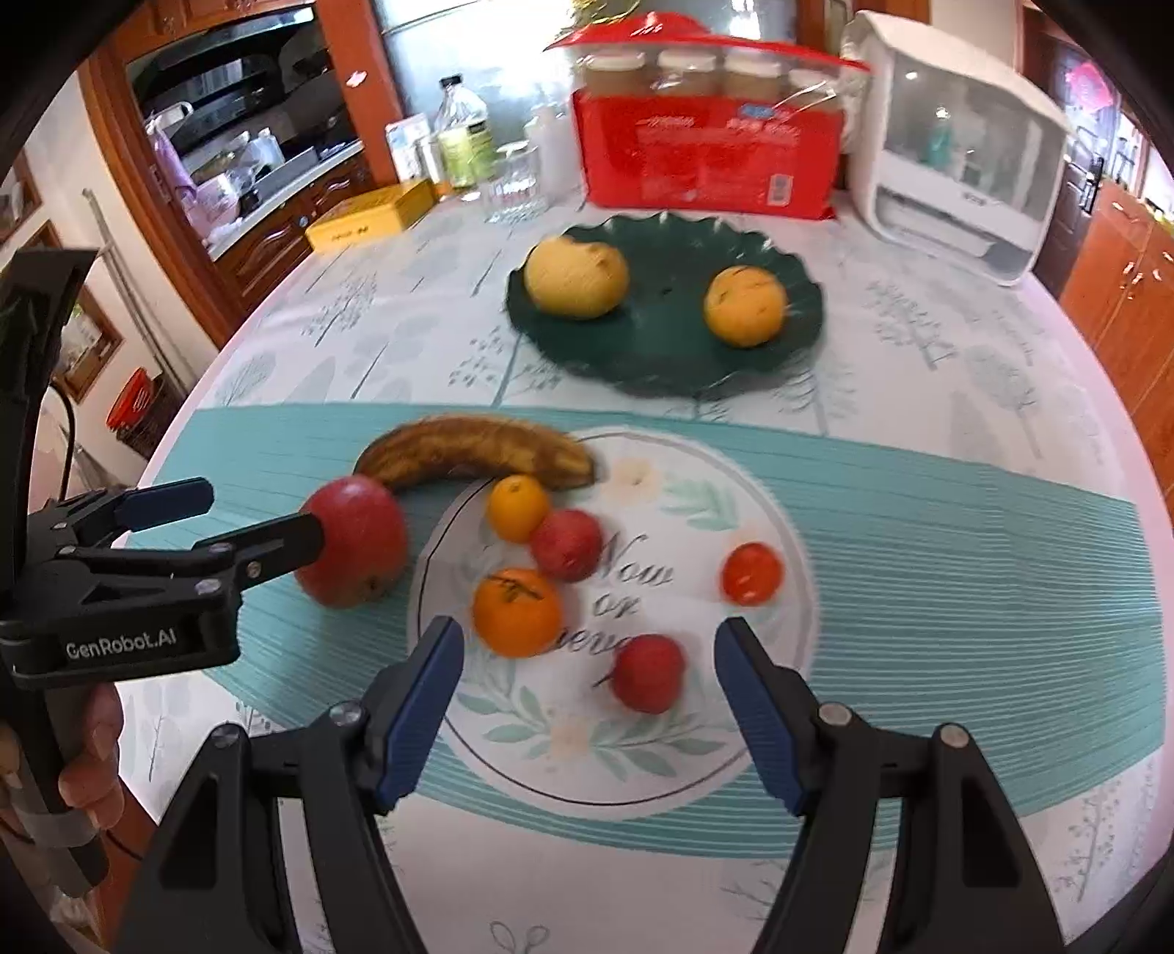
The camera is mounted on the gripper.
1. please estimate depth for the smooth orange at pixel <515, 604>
The camera is separated from the smooth orange at pixel <515, 604> by 0.178 m.
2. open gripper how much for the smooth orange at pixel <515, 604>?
The real-world width of the smooth orange at pixel <515, 604> is close to 0.038 m.
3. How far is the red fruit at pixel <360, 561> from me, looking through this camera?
The z-distance from the camera to the red fruit at pixel <360, 561> is 0.184 m.
